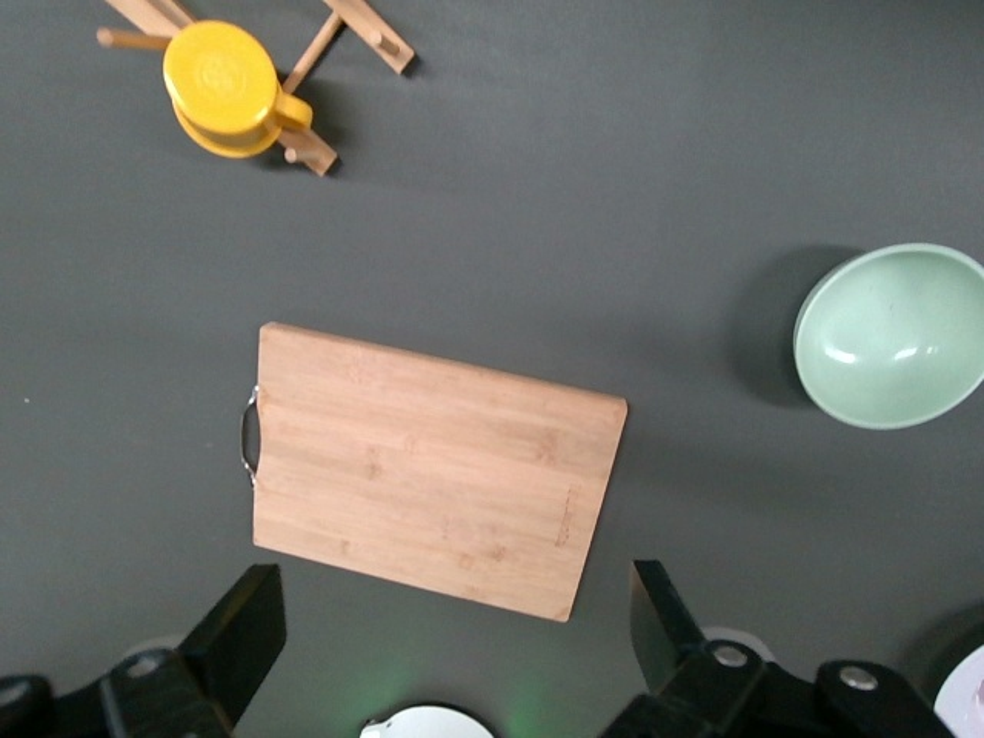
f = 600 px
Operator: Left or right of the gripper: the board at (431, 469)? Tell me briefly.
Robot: Left!
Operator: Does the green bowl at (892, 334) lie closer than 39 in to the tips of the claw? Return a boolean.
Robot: true
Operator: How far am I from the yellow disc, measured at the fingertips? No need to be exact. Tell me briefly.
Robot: Approximately 14 in.
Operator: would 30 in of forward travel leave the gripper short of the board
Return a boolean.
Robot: false
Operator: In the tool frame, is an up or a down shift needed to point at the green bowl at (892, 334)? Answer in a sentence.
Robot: Move the gripper up.
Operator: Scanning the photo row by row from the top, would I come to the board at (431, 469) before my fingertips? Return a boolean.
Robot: True.
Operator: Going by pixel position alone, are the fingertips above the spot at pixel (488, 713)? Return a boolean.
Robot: True.
